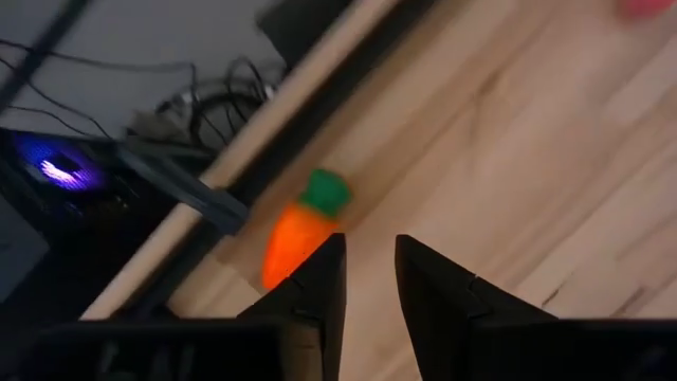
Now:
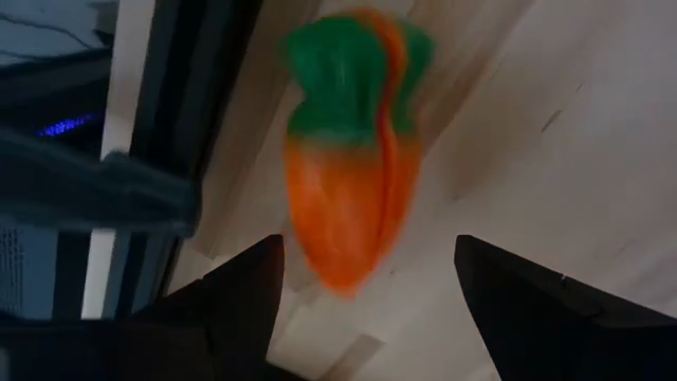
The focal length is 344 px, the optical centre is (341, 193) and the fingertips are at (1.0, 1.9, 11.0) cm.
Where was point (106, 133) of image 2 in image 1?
[208, 179]
